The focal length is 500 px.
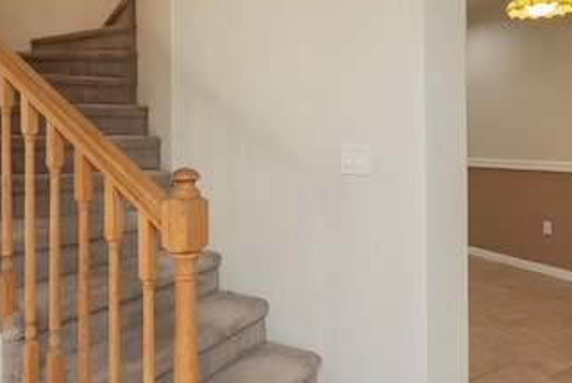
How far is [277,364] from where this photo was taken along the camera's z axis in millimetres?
2034

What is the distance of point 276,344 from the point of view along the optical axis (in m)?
2.24

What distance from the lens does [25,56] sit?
2.90 meters

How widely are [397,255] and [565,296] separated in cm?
276

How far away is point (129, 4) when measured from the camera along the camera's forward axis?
3.17 metres

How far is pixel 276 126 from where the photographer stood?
2176 millimetres

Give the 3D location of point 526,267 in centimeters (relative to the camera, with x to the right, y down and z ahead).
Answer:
(224, 68, 468)

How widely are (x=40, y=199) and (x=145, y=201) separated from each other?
131 centimetres

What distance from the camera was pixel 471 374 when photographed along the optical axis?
2751 mm

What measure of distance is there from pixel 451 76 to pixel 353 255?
31.2 inches

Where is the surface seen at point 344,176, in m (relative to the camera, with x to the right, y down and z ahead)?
(0.24, -0.07, 2.01)

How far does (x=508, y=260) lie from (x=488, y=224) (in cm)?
39

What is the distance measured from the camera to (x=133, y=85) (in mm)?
2961

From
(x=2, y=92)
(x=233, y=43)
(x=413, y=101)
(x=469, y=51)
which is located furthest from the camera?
(x=469, y=51)

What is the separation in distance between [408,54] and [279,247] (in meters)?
0.99

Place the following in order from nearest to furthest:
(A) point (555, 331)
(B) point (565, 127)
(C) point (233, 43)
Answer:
(C) point (233, 43) → (A) point (555, 331) → (B) point (565, 127)

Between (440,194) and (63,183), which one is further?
(63,183)

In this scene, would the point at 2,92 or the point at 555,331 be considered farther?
the point at 555,331

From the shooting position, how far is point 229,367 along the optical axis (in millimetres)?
2008

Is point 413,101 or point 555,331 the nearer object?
point 413,101

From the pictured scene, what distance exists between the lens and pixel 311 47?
2033 mm

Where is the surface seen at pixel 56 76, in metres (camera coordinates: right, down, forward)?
(-1.25, -0.64, 2.71)

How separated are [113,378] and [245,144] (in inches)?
47.1
